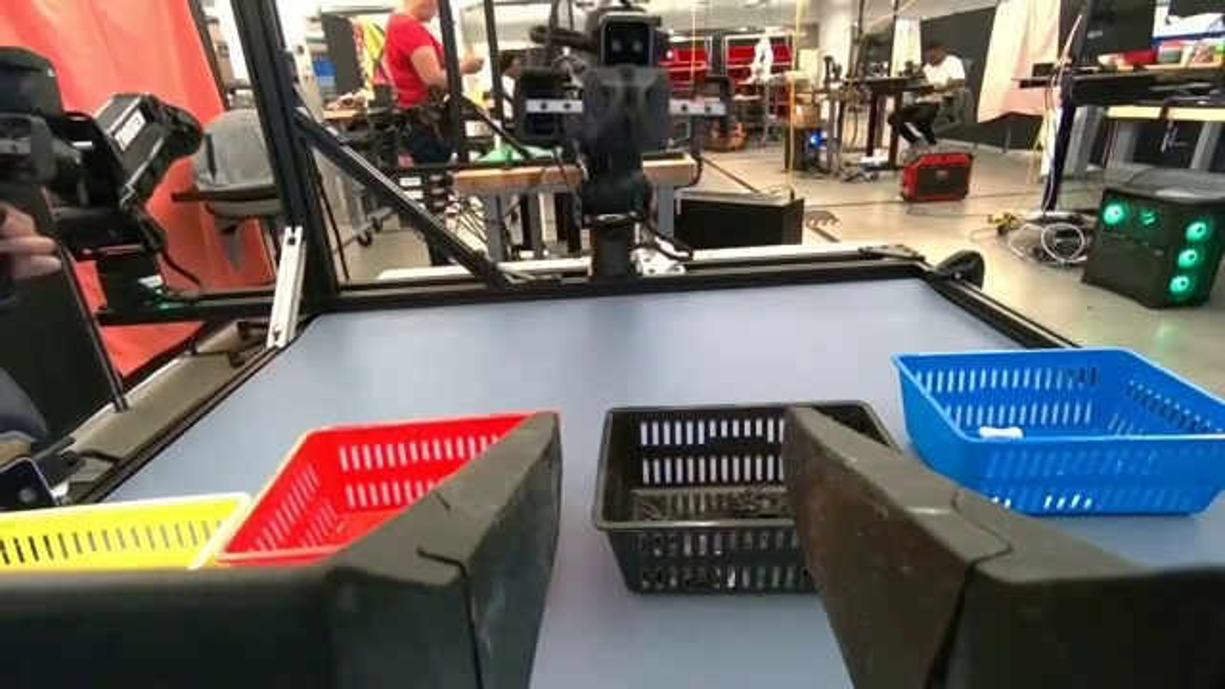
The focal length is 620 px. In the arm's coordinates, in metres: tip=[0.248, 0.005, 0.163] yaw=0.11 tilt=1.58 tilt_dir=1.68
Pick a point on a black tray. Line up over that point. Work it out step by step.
Black tray: at (712, 502)
Where the gripper would land: below the picture
Error right in the picture ≈ 0.043 m
Error up in the picture ≈ 0.220 m
Picture right, in the arm's axes = (cos(yaw), sin(yaw)) = (cos(0.11), sin(0.11)) = (0.994, 0.110)
Picture up, in the arm's axes = (-sin(yaw), cos(yaw)) = (-0.110, 0.994)
Move = error right * picture right + error up * picture up = 0.043 * (0.994, 0.110) + 0.220 * (-0.110, 0.994) = (0.019, 0.223) m
Target = tip + move = (0.248, 0.005) + (0.019, 0.223) = (0.267, 0.228) m
Distance to move = sqrt(0.019^2 + 0.223^2) = 0.224 m
Lined up before moving (within 0.02 m)? 0.224 >= 0.02, so no
